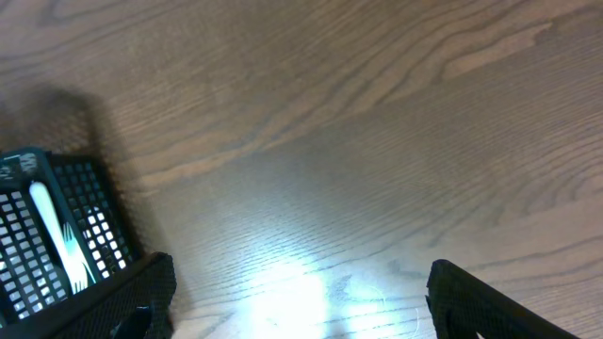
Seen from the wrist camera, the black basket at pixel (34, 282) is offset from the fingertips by 31.9 centimetres left.
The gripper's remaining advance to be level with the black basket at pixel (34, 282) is 20.0 centimetres.
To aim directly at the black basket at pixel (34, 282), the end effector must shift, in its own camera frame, down.
